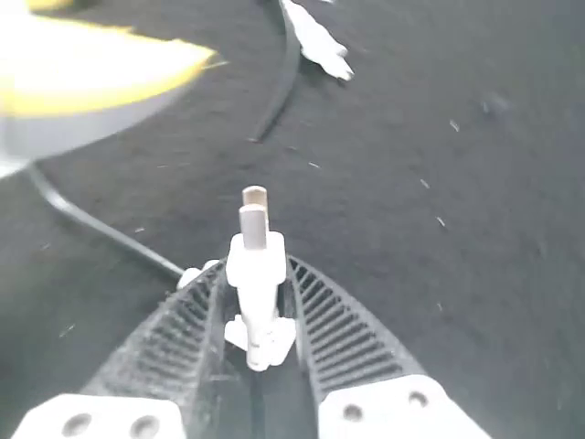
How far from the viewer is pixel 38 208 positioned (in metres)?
0.200

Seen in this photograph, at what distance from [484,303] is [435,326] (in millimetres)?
30

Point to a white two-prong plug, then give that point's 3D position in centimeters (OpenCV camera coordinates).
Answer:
(255, 240), at (-0.9, 0.8, 11.5)

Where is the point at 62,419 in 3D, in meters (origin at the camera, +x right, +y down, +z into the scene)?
(-0.038, 0.034, 0.069)

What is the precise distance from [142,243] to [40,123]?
0.397 ft

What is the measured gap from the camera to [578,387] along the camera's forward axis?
0.666 feet

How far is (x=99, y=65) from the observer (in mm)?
97

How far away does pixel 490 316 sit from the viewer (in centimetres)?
20.9

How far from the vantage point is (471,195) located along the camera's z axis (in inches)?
9.05

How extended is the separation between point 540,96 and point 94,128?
26.3cm

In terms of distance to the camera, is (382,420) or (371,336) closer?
(382,420)

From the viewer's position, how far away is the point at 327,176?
22.4 cm

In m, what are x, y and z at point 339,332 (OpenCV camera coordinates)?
(0.012, 0.027, 0.094)

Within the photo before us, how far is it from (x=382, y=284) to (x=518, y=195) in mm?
97

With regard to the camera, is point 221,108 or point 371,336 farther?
point 221,108

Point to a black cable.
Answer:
[104,229]

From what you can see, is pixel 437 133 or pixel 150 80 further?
pixel 437 133

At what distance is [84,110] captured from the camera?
91 millimetres

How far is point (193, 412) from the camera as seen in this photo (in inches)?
2.96
